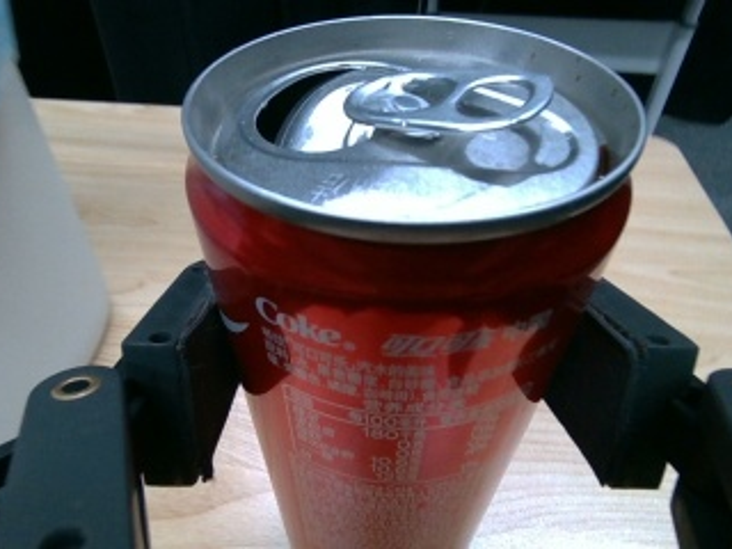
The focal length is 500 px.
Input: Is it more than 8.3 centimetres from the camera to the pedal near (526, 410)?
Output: I can't spot any pedal.
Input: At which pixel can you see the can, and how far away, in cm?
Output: (410, 229), 5.5 centimetres
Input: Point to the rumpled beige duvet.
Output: I can't tell, because I don't see any rumpled beige duvet.
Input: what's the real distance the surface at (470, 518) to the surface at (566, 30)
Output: Somewhere around 174.8 centimetres.
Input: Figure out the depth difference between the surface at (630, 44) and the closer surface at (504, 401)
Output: The surface at (630, 44) is 145.8 centimetres farther back.
